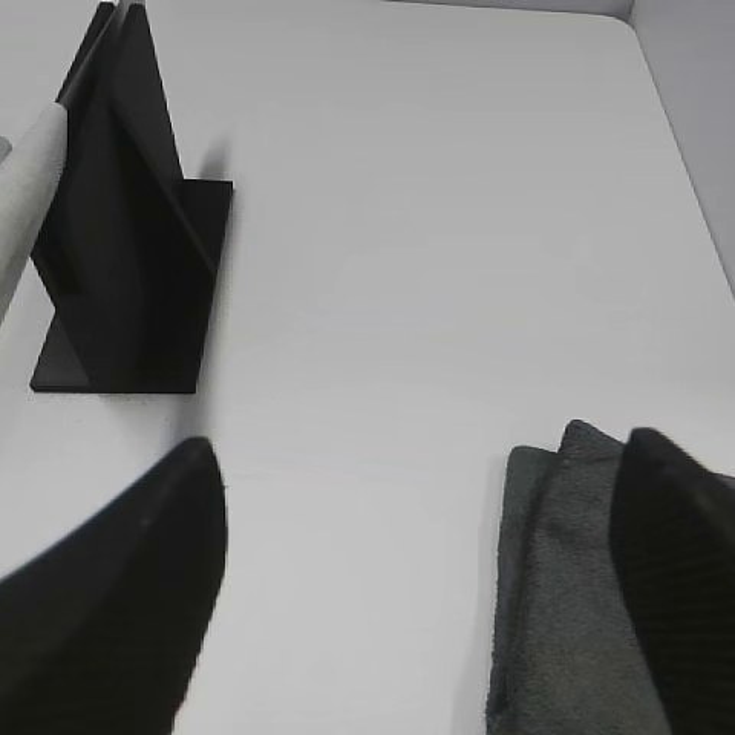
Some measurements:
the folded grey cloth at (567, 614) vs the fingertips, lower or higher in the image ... Lower.
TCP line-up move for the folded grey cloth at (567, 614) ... 6.1 cm right, 16.1 cm down.
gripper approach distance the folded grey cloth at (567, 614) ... 13.7 cm.
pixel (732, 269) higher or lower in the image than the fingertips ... Higher.
